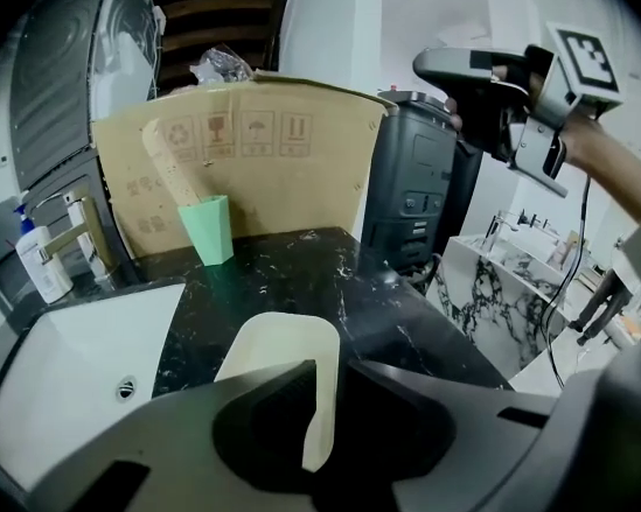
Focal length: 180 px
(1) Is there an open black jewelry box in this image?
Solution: no
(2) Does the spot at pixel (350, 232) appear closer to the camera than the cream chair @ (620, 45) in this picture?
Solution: not in view
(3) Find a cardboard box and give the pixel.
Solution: (266, 160)
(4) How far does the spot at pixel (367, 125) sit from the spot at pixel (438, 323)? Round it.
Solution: 13 inches
